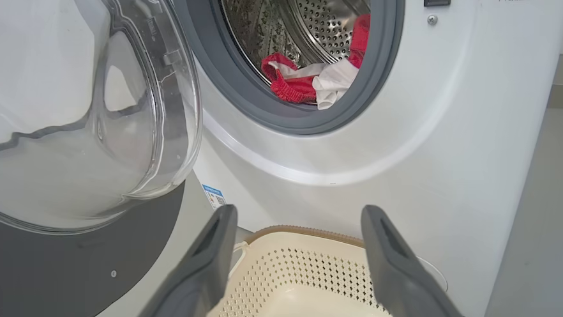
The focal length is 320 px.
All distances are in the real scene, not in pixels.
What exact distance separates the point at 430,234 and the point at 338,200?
131mm

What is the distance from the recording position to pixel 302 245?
20.79 inches

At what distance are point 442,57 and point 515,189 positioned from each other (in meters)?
0.146

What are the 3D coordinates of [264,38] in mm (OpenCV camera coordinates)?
(-29, -214, 562)

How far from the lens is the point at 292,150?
48.6cm

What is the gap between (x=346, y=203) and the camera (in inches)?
17.98

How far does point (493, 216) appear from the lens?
0.323 metres

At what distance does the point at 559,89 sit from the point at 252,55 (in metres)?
0.824

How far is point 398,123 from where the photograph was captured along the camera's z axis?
1.147 feet

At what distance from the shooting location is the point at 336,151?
43.3 centimetres

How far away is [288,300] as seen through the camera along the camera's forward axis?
0.552 m

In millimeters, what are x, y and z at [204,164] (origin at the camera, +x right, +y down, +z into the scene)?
(-156, 14, 643)

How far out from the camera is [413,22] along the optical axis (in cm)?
28.4

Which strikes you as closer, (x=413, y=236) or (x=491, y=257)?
(x=491, y=257)

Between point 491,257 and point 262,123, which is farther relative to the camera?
point 262,123

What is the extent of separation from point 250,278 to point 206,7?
43.3 cm

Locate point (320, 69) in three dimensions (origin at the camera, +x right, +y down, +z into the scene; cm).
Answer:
(6.7, -14.9, 53.3)

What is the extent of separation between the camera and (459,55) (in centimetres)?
27.1

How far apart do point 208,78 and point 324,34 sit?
0.252 metres

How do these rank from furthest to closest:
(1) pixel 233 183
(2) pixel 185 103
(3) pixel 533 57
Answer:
(1) pixel 233 183 > (2) pixel 185 103 > (3) pixel 533 57

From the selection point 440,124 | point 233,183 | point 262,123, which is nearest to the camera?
point 440,124

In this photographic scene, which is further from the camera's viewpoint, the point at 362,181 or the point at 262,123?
the point at 262,123

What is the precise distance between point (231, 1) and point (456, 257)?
0.500 m
